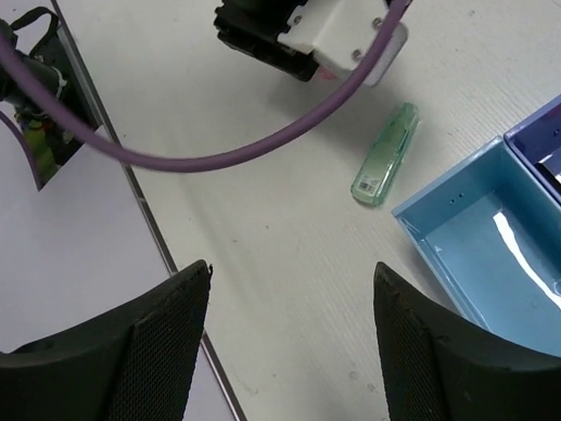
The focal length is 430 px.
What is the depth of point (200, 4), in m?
0.47
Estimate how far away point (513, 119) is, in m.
0.30
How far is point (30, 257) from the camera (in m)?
0.51
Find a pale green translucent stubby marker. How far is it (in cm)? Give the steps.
Position in the image: (371, 185)
Opposite edges: (362, 203), (412, 104)
Size in pixels = √((412 - 362)² + (203 - 104)²) = 111 px
Physical size ≈ 8.7 cm
Distance from the camera = focal length · physical size / size in pixels = 430 · 8.7 / 111 = 33.7 cm
